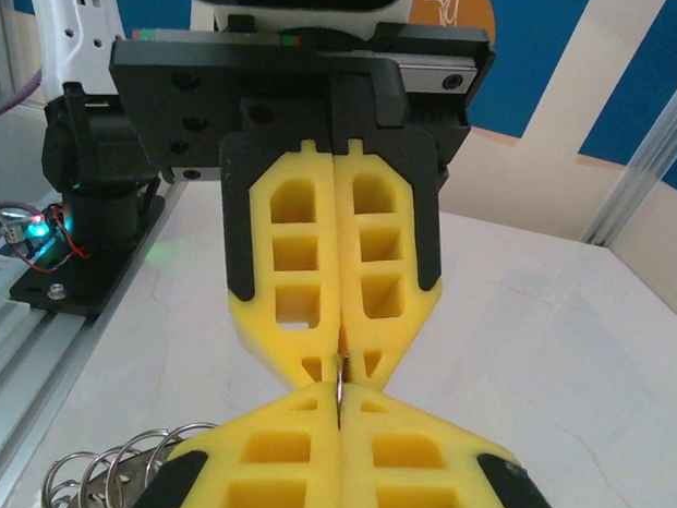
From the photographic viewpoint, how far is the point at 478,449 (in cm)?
6.5

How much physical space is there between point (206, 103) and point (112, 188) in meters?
0.303

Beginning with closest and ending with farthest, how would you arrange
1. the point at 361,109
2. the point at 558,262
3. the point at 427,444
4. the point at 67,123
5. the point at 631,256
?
1. the point at 427,444
2. the point at 361,109
3. the point at 67,123
4. the point at 558,262
5. the point at 631,256

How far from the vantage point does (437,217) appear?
10.5 cm

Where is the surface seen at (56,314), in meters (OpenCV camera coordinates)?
(-0.224, 0.048, 0.336)

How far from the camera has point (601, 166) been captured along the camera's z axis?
0.736 m

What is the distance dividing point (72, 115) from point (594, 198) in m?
0.805

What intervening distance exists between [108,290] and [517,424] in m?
0.365

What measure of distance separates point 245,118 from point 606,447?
416 mm

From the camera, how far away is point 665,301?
664 mm

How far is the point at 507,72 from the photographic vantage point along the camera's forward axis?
2.100 ft

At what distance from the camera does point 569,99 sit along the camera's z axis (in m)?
0.668

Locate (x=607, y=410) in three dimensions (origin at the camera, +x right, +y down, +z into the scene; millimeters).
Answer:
(256, 149, 406)

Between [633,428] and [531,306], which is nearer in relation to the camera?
[633,428]

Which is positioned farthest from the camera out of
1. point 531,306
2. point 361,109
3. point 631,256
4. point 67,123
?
point 631,256

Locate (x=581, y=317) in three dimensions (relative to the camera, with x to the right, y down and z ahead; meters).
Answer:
(0.302, 0.079, 0.532)

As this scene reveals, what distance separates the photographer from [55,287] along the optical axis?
0.342 metres

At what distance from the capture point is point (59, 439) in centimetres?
25.9

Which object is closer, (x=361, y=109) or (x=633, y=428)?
(x=361, y=109)

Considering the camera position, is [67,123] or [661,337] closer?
[67,123]

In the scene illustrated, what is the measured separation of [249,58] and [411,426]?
0.089 meters

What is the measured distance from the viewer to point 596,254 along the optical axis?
708 mm
